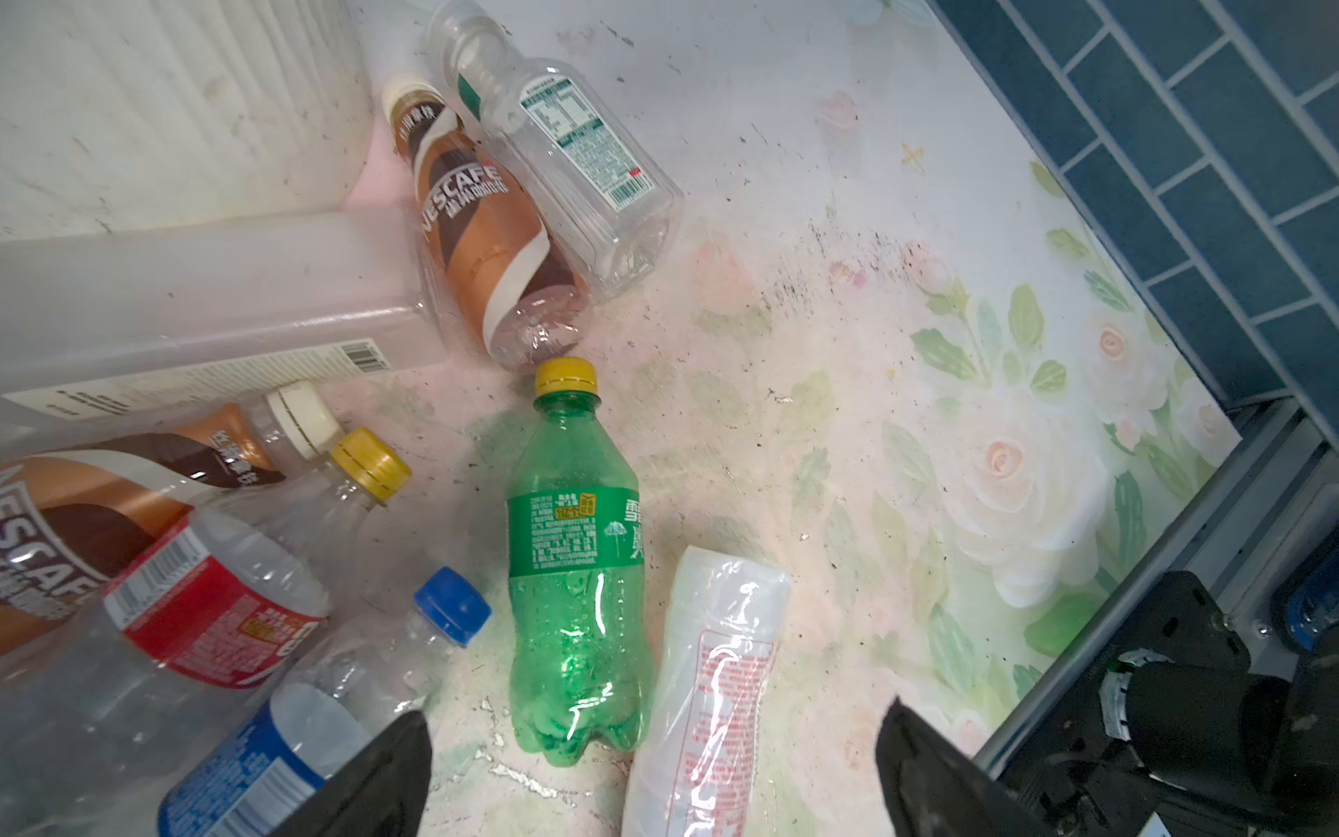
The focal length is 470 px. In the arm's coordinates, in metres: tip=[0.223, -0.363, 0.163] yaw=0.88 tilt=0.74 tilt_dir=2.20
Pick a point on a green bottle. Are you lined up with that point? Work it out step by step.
Green bottle: at (573, 580)
Going straight down, the gripper lands at: (592, 659)
Error right in the picture ~ -0.009 m
Error up in the picture ~ 0.028 m
Picture right, in the arm's axes = (cos(yaw), sin(yaw)) = (cos(0.88), sin(0.88)) = (0.637, 0.771)
Picture up, in the arm's axes = (-sin(yaw), cos(yaw)) = (-0.771, 0.637)
Move = error right * picture right + error up * picture up = -0.009 * (0.637, 0.771) + 0.028 * (-0.771, 0.637) = (-0.027, 0.011) m
Goal = tip + move = (0.223, -0.363) + (-0.027, 0.011) = (0.196, -0.352) m
Length of the move = sqrt((-0.027)**2 + 0.011**2) = 0.029 m
Lined up (within 0.02 m)? 0.029 >= 0.02, so no
